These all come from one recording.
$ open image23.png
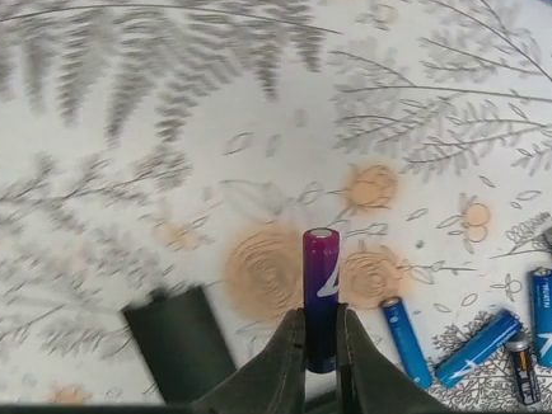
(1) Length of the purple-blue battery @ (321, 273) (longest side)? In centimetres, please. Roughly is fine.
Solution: 4
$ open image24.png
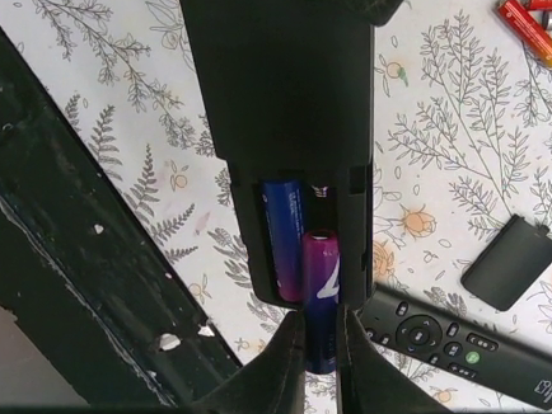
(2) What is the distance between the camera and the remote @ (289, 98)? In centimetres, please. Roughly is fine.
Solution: 11
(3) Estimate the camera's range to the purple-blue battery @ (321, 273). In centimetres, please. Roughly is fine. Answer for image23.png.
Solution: 14
